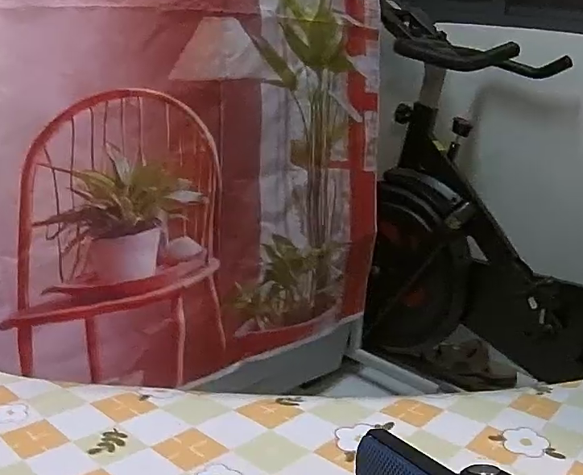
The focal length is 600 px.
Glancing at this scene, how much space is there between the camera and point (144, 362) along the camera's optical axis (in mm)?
1109

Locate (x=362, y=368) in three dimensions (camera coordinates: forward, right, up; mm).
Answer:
(1617, 201, -351)

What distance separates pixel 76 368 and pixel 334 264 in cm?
68.9

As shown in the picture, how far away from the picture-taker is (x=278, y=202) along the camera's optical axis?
1288 millimetres

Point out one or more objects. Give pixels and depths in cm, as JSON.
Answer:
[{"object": "exercise bike", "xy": [518, 264], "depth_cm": 129.6}, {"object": "checked cloth", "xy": [172, 474], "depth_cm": 51.8}]

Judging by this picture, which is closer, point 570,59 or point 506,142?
point 570,59

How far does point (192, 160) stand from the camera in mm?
1096

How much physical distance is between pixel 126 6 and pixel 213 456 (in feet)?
2.399

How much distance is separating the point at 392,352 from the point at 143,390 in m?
1.116

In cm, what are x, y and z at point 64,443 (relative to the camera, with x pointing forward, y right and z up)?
(54.3, -22.2, -20.5)

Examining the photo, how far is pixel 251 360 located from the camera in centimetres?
133.1

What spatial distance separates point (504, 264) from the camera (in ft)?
4.602

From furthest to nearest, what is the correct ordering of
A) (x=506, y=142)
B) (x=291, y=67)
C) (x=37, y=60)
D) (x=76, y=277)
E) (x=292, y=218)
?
(x=506, y=142) > (x=292, y=218) > (x=291, y=67) > (x=76, y=277) > (x=37, y=60)

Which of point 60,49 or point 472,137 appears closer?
point 60,49

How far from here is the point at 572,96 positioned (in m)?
1.468

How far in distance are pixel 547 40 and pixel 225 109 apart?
960 millimetres

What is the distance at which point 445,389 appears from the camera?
154.2 centimetres

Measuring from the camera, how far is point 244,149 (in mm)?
1186
